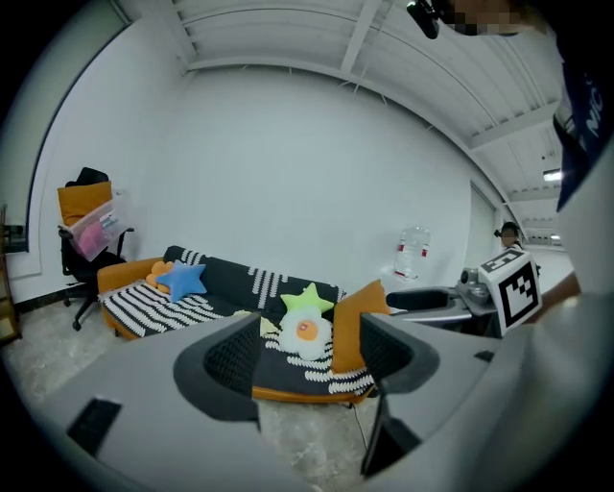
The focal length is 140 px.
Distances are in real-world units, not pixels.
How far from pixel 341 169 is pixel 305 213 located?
1.618 feet

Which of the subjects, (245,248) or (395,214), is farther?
(395,214)

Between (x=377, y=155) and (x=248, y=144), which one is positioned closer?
(x=248, y=144)

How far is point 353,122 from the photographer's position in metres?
1.10

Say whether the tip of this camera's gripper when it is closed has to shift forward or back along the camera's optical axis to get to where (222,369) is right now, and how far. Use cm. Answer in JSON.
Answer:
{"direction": "back", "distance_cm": 6.2}

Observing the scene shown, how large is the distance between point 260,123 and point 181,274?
4.474ft

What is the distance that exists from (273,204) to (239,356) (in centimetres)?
111.4

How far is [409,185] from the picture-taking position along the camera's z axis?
119.7 cm

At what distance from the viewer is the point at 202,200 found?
3.312 feet

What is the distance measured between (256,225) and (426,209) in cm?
164.5

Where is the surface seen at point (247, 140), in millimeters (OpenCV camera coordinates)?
(-530, -902, 1020)

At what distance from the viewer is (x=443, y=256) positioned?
1.30 m

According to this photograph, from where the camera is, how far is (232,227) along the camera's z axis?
3.454ft

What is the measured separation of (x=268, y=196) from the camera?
1.07 m

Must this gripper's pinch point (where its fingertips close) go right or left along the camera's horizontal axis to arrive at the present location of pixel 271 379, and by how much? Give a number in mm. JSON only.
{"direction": "left", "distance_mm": 165}

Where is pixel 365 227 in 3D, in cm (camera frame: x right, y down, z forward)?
(47.2, -16.0, 116.7)

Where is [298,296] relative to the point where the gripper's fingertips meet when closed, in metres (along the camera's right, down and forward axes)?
(-0.079, 0.298, 0.865)

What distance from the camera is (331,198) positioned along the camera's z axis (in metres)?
1.12

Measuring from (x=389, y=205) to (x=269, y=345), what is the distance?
1385 mm

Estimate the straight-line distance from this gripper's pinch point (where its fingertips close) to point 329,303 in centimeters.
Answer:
95.2

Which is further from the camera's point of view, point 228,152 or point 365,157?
point 365,157

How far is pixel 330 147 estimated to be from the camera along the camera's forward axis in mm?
1100

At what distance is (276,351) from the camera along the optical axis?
2.012ft

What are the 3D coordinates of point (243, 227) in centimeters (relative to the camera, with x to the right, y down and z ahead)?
(-51.2, -14.8, 106.2)

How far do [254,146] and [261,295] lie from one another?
47.42 inches
